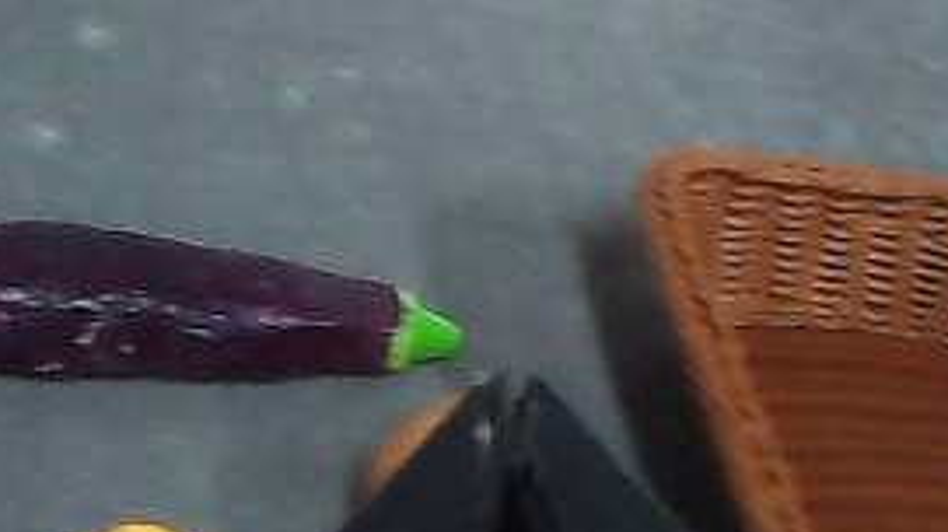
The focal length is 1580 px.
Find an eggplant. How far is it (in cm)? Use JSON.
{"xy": [19, 299], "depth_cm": 44.9}
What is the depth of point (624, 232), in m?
0.616
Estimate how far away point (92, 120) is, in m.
0.578
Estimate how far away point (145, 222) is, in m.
0.540
